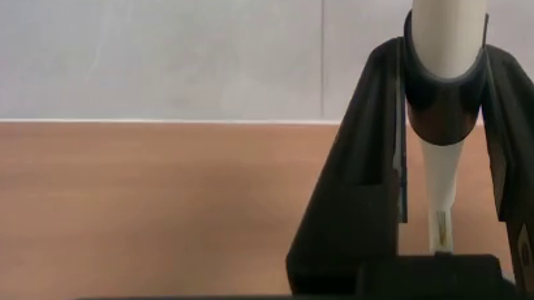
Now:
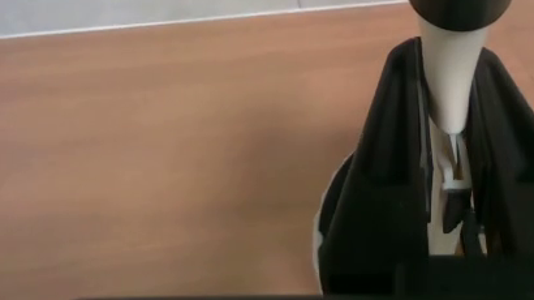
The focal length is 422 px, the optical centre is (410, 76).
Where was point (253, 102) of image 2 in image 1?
[278, 213]
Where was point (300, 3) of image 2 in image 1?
[322, 116]
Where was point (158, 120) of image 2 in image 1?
[191, 224]
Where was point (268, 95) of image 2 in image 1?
[292, 208]
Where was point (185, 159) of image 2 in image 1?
[215, 266]
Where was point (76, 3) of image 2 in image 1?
[122, 98]
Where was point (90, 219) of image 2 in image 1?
out of view
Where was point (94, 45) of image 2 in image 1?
[136, 141]
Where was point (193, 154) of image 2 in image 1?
[222, 261]
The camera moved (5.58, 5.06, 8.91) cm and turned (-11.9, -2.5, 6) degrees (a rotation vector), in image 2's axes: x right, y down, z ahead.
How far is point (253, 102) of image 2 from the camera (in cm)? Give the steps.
Match in image 1: (278, 213)
Lens distortion: small
With the camera's turn undone = (278, 213) rotated by (11.9, 2.5, -6) degrees = (313, 131)
Shift in x = 313 − 253 = 60 px
Pixels from centre = 313 − 410 = -97 px
Depth = (focal length × move right − pixels from centre × move ahead) ÷ shift = (422 × 5.58 − (-97) × 8.91) ÷ 60 = (2354.76 − (-864.27)) ÷ 60 = 3219.03 ÷ 60 = 53.7 cm
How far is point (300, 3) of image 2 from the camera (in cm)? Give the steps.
Match in image 1: (322, 116)
Lens distortion: small
With the camera's turn undone = (322, 116) rotated by (11.9, 2.5, -6) degrees = (341, 36)
Shift in x = 341 − 300 = 41 px
Pixels from centre = 341 − 410 = -69 px
Depth = (focal length × move right − pixels from centre × move ahead) ÷ shift = (422 × 5.58 − (-69) × 8.91) ÷ 41 = (2354.76 − (-614.79)) ÷ 41 = 2969.55 ÷ 41 = 72.4 cm
